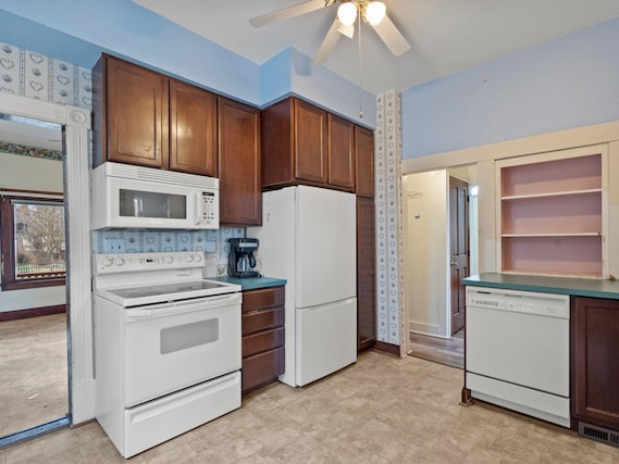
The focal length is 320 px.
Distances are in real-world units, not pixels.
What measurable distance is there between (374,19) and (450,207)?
2.76m

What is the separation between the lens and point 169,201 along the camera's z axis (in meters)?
2.32

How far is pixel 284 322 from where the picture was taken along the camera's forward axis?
2.77 meters

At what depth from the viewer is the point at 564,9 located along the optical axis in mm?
2143

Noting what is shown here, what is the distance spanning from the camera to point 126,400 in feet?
6.11

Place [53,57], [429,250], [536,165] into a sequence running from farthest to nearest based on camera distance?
[429,250] → [536,165] → [53,57]

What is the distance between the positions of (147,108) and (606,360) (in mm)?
3279

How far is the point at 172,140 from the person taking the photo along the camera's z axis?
7.78ft

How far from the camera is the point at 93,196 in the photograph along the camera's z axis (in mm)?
2288

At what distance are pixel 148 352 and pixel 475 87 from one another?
3.36 metres

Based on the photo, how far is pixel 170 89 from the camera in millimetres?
2368

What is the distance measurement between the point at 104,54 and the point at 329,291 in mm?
2349

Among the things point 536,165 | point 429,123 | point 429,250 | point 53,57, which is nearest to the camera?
point 53,57

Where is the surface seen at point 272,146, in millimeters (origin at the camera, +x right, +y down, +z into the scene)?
(-322, -757, 2863)

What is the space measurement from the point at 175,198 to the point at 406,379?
2.40 meters

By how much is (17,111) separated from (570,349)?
12.1 feet

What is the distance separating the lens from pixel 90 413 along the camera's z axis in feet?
7.45

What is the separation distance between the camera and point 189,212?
238 cm

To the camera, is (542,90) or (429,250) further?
(429,250)

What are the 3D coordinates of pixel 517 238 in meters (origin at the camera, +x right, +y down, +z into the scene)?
(1.86, 0.06, 2.81)

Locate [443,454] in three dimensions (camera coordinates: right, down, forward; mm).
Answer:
(763, 1269, 1809)

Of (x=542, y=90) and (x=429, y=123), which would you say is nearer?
(x=542, y=90)

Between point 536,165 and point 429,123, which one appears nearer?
point 536,165
